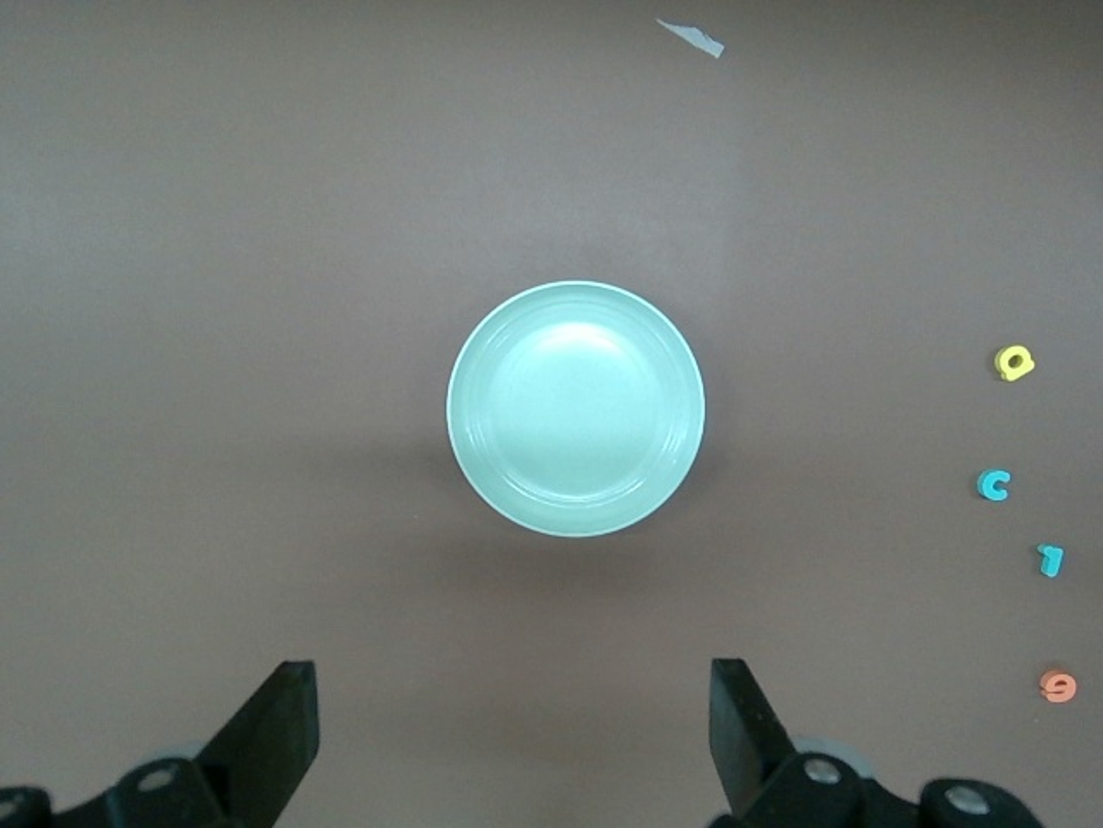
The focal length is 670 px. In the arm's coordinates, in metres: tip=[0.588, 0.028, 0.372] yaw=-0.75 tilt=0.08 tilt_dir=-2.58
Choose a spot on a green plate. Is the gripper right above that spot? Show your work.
Green plate: pixel (576, 407)
Going straight down, the gripper lands at: (553, 422)
Gap right in the picture ≈ 0.018 m
Gap up in the picture ≈ 0.011 m
Picture right, in the arm's axes = (cos(yaw), sin(yaw)) = (cos(-0.75), sin(-0.75)) = (0.732, -0.682)
Picture up, in the arm's axes = (-sin(yaw), cos(yaw)) = (0.682, 0.732)
Move = gap right · picture right + gap up · picture up = 0.018 · (0.732, -0.682) + 0.011 · (0.682, 0.732) = (0.021, -0.004) m
Target = tip + move = (0.588, 0.028) + (0.021, -0.004) = (0.609, 0.024) m
Length of the move = √(0.021² + (-0.004)²) = 0.021 m
Lined up (within 0.02 m)? 0.021 ≥ 0.02, so no
